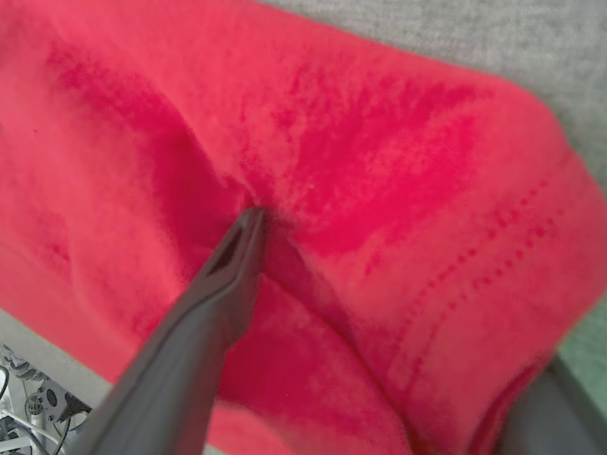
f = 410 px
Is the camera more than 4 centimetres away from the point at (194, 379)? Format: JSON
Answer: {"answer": true}
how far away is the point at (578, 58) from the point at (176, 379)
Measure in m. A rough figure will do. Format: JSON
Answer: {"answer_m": 0.08}
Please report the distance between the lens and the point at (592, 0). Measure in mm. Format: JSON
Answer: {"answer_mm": 55}
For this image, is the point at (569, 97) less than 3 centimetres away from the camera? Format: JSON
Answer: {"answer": false}
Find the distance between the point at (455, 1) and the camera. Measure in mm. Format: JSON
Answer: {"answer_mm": 65}
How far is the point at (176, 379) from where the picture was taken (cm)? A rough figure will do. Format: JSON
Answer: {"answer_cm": 7}
